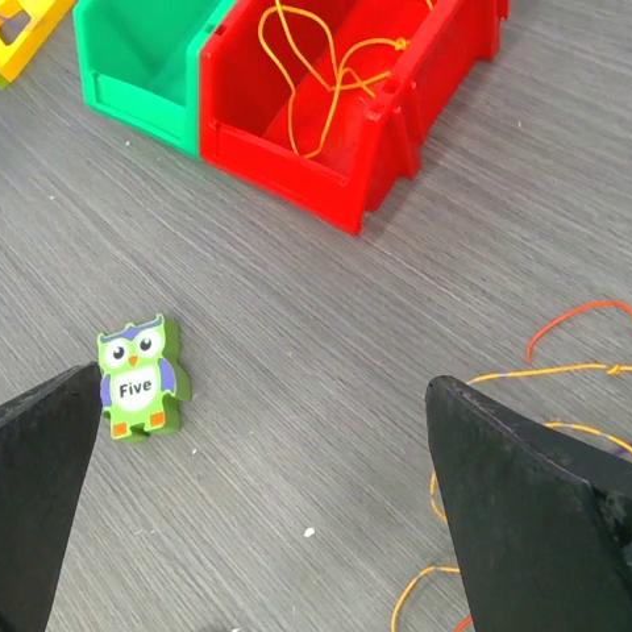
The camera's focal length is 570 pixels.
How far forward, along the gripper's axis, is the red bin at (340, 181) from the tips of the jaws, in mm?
Around 164 mm.
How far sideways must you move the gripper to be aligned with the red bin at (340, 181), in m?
Right 0.038 m.
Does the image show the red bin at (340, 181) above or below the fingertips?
Above.
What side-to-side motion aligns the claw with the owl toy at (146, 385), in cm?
Left 7.0 cm.
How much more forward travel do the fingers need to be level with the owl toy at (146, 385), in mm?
Around 98 mm.
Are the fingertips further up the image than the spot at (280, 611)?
Yes.
